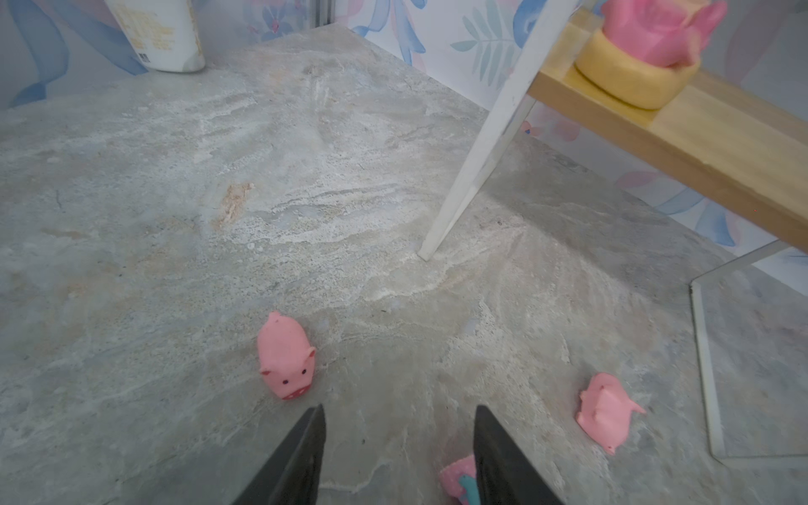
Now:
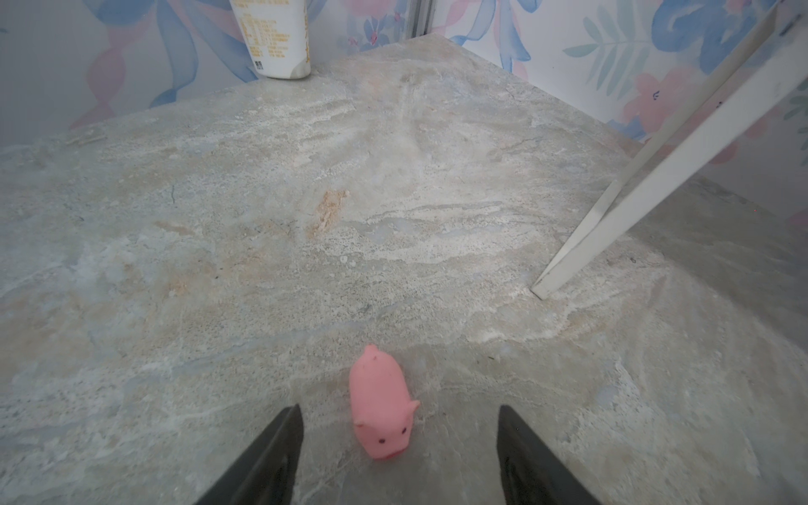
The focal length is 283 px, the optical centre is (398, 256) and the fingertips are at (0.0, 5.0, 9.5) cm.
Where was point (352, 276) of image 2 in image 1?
[259, 259]
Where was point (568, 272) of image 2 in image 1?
[440, 235]
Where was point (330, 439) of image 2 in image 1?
[246, 392]
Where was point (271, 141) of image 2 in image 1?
[167, 139]
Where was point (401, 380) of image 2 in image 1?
[301, 335]
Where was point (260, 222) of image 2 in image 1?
[162, 219]
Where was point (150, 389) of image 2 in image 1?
[61, 382]
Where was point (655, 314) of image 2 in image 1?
[512, 262]
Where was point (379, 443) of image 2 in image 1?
[283, 384]
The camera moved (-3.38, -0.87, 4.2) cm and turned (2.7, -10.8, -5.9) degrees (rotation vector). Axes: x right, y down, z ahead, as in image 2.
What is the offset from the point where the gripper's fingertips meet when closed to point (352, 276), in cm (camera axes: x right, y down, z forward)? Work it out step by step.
In image 1: (259, 259)
Lens distortion: small
With the camera's turn undone = (259, 259) rotated by (-2.7, 10.8, 5.9) degrees = (320, 261)
Shift in x = 320 - 352 = -32 px
Pixels from centre = 320 - 398 = -78 px
Depth = (focal length * move right - pixels from centre * move ahead) / shift = (283 * (-3.38) - (-78) * 4.2) / (-32) = (-956.54 - (-327.6)) / (-32) = -628.94 / (-32) = 19.7 cm
Right of the camera = (x - centre x) * depth / focal length = (352 - 398) * 19.7 / 283 = -3.2 cm
Down from the camera = (y - centre y) * depth / focal length = (276 - 256) * 19.7 / 283 = 1.4 cm
From the fingertips = (right, down, depth) - fingertips = (-3.2, 1.4, 19.7) - (0.0, 5.0, 9.5) = (-3.2, -3.6, 10.2) cm
If I closed now, would that point be between the fingertips? no
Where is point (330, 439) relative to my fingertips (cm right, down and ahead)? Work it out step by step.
In image 1: (246, 392)
Lens distortion: small
With the camera's turn undone = (246, 392) rotated by (-2.7, 10.8, 5.9) degrees = (294, 384)
Shift in y = 384 - 439 = -55 px
Pixels from centre = 384 - 256 = 128 px
Depth = (focal length * move down - pixels from centre * move ahead) / shift = (283 * (-0.87) - 128 * 4.2) / (-55) = (-246.21 - 537.6) / (-55) = -783.81 / (-55) = 14.3 cm
Right of the camera ≈ -3.4 cm
Down from the camera ≈ 8.6 cm
From the fingertips = (right, down, depth) - fingertips = (-3.4, 8.6, 14.3) - (0.0, 5.0, 9.5) = (-3.4, 3.6, 4.8) cm
If I closed now, would that point be between the fingertips? no
